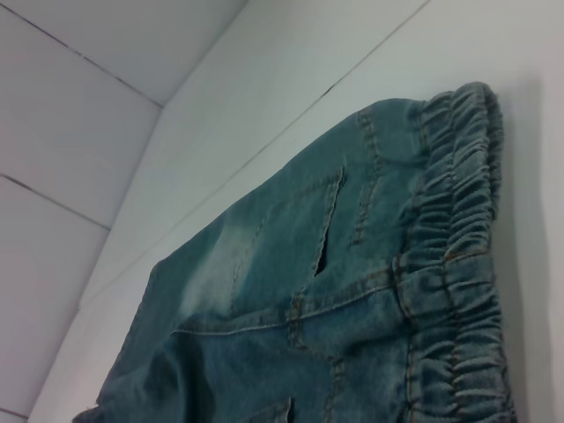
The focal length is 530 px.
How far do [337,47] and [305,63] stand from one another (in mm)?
70

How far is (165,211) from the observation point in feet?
2.69

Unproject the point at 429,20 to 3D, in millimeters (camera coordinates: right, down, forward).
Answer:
(109, -147, 413)

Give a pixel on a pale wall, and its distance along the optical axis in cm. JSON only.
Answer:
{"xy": [62, 142], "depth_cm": 112.0}

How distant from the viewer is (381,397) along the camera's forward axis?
0.741 feet

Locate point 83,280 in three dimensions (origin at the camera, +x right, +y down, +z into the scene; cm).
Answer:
(-39.5, 13.1, 104.1)

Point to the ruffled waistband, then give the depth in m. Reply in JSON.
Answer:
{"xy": [459, 264], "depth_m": 0.217}

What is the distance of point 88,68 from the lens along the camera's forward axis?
4.032 ft

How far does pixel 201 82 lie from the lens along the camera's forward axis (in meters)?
1.13

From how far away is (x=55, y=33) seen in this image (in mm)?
1144

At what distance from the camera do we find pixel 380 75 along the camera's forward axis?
0.43 metres

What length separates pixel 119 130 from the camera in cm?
122.5

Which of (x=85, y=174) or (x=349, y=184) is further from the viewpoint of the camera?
(x=85, y=174)

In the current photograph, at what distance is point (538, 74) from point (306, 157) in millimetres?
165

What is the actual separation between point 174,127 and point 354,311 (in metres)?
0.96

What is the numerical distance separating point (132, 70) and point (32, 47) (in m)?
0.21

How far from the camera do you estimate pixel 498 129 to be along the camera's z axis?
0.26 meters

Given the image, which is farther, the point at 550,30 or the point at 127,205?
the point at 127,205

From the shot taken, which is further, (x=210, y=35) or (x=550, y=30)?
(x=210, y=35)
